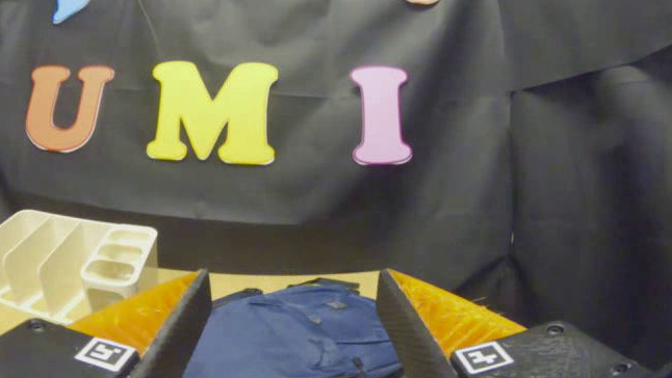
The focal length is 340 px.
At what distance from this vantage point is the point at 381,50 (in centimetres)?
88.7

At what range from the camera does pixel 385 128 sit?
870 mm

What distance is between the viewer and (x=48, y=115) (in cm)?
72.9

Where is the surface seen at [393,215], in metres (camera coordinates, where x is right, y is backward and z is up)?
(0.160, -0.930, -0.083)

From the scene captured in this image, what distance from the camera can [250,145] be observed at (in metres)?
0.864

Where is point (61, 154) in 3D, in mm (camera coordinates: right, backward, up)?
(-801, -766, 94)

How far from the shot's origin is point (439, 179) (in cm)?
92.2

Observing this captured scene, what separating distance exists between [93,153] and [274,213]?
569mm

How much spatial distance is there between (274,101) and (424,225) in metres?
0.568

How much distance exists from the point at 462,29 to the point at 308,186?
2.289 ft

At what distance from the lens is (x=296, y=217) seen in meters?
0.886

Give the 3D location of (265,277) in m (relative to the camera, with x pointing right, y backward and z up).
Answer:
(-0.189, -0.919, -0.286)

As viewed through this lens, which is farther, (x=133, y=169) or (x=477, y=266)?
(x=477, y=266)

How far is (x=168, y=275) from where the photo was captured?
2.694 feet

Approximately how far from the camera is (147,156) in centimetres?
83.2

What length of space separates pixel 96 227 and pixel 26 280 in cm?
22.4

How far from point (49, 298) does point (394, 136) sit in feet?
2.916

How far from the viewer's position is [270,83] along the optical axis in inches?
33.92

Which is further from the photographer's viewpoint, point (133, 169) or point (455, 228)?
point (455, 228)

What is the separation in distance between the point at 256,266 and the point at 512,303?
0.785 meters
